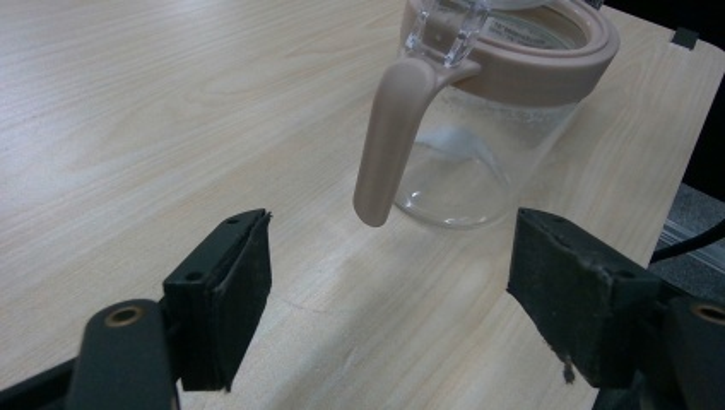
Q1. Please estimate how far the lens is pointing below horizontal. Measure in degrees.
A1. 50

